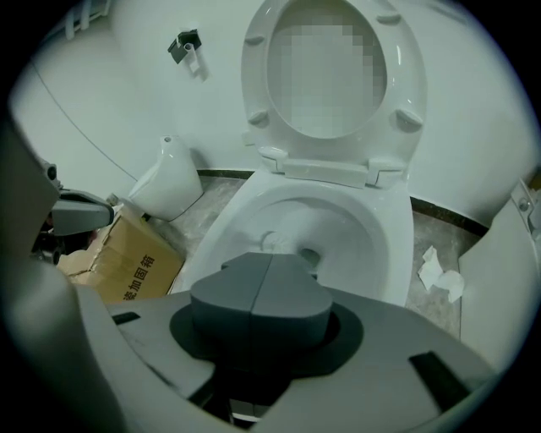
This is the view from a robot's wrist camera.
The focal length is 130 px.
distance camera to the point at (x=355, y=182): 218 mm.
estimated depth of the point at (x=253, y=211): 294 mm.
depth excess of the point at (x=335, y=245) over the point at (x=225, y=231): 77 mm.
nearest to cam (the point at (x=199, y=132)|the point at (x=327, y=264)): The point at (x=327, y=264).
distance from the point at (x=355, y=182) to the point at (x=335, y=245): 184 mm.
estimated depth of the point at (x=169, y=186): 835 mm.
estimated 3D distance, the point at (x=199, y=132) to the point at (x=225, y=231): 1053 mm.
real distance the point at (x=169, y=186) to the point at (x=327, y=264): 1133 mm.
